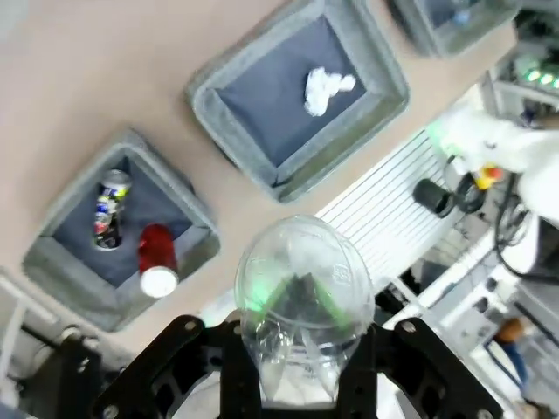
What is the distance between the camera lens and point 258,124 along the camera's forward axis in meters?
0.475

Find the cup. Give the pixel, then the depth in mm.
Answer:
(301, 288), 107 mm

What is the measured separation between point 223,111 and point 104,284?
1.228 ft

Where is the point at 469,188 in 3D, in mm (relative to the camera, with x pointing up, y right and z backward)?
(82, 604, -908)

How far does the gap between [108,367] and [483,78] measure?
10.640ft

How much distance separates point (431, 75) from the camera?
535 mm

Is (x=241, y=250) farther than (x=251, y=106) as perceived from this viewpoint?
Yes

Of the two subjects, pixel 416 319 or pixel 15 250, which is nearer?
pixel 416 319

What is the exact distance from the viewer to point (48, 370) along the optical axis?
124.3 centimetres

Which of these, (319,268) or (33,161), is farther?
(33,161)

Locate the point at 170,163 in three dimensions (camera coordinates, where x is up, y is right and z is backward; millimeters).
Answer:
(78, -173, -461)

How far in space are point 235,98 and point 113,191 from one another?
22.2 centimetres

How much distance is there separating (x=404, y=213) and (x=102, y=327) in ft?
2.682

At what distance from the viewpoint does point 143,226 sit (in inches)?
19.19

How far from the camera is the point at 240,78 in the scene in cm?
43.0

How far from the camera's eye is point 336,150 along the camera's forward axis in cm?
50.3

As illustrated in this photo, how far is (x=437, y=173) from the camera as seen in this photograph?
0.851 metres

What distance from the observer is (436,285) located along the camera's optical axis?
0.967m
